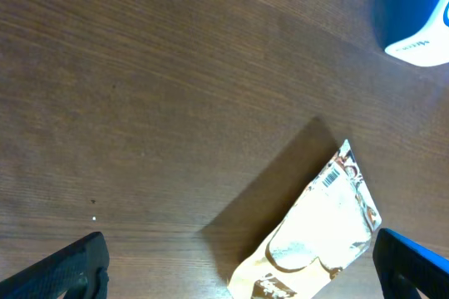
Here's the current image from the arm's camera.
how far do the fingers have to go forward to get to the snack bag seen at column 320, row 237
A. 3.7 inches B. 12.6 inches C. 23.3 inches D. 6.8 inches
D.
Still short of the barcode label seen at column 333, row 174 after the jaws advance 10 inches straight ahead?
A. Yes B. No
B.
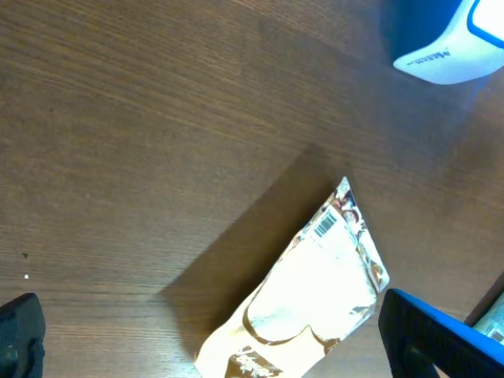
how far do the fingers have to go forward to get to the snack bag seen at column 312, row 302
A. 25.1 inches B. 6.8 inches C. 48.5 inches D. 13.0 inches
B.
Still short of the barcode label seen at column 329, row 221 after the jaws advance 19 inches straight ahead?
A. No B. Yes
A.
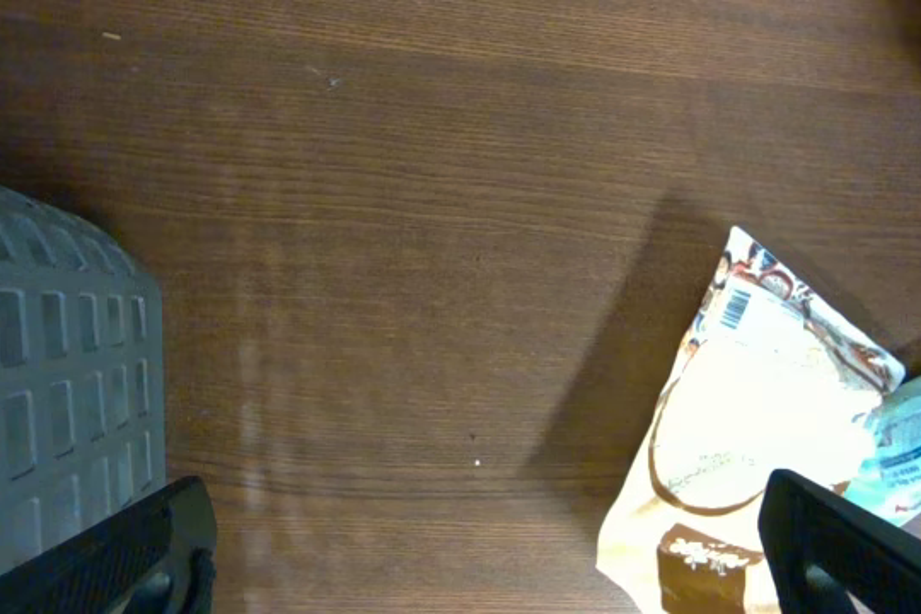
how far do the fingers have to go forward to get to the grey crate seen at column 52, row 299
A. 7.1 inches B. 15.5 inches C. 10.5 inches D. 4.8 inches
D.
